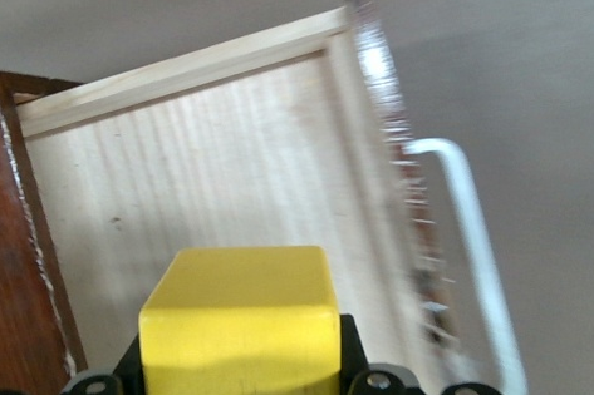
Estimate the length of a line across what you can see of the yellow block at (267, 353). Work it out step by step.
Physical size: about 5.3 cm
Edge pixels: (142, 353), (339, 353)
Apparent size = 339 - 142 = 197 px
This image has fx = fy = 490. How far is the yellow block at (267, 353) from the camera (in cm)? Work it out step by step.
Depth = focal length * physical size / apparent size = 490 * 5.3 / 197 = 13.2 cm
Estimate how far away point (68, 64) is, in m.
0.44
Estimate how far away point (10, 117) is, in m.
0.23
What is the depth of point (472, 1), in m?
0.39
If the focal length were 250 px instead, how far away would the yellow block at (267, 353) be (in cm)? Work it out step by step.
Depth = focal length * physical size / apparent size = 250 * 5.3 / 197 = 6.7 cm
